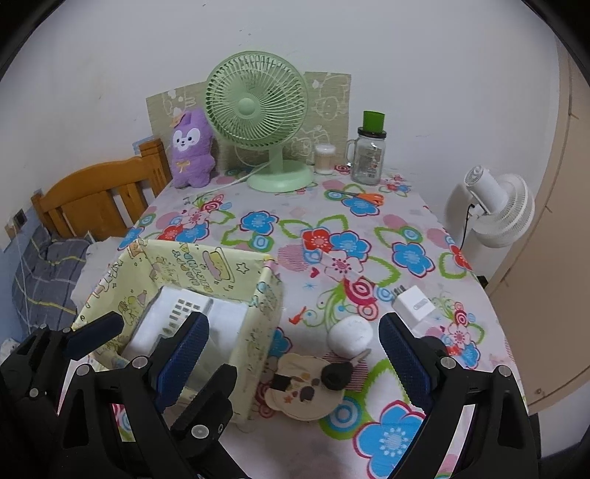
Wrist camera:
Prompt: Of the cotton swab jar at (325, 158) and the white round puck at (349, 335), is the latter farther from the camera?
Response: nope

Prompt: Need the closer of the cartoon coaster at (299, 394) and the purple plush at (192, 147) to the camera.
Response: cartoon coaster

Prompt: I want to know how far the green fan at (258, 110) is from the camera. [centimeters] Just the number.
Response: 35.1

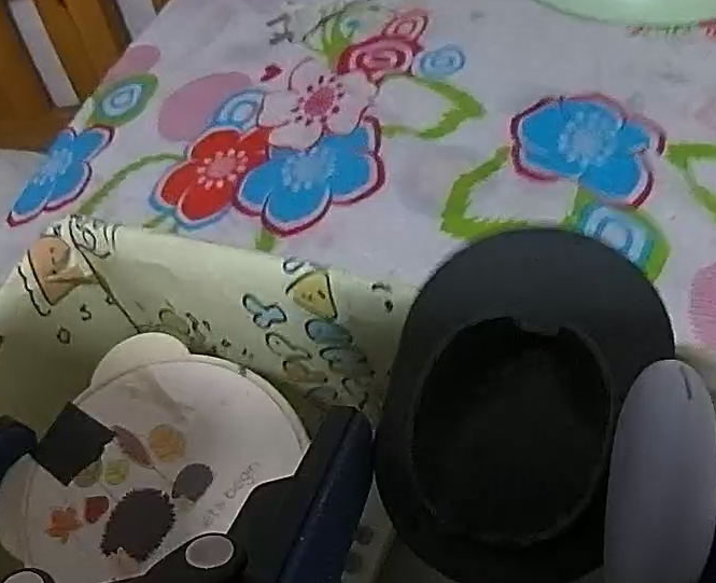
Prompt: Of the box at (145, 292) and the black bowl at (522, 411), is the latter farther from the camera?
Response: nope

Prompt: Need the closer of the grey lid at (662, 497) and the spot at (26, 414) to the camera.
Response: grey lid at (662, 497)

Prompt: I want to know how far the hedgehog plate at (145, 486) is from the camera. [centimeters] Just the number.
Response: 13.5

